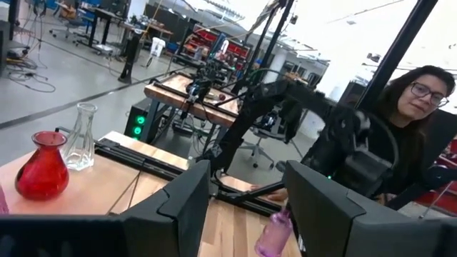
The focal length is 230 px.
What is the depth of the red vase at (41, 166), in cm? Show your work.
Physical size ≈ 10.8 cm
Edges: (41, 131), (41, 200)
Apparent size = 200 - 131 = 69 px
Depth = focal length × physical size / apparent size = 230 × 10.8 / 69 = 36.0 cm
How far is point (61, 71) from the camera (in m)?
3.47
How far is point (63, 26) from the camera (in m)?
4.90
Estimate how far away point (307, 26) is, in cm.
456.7
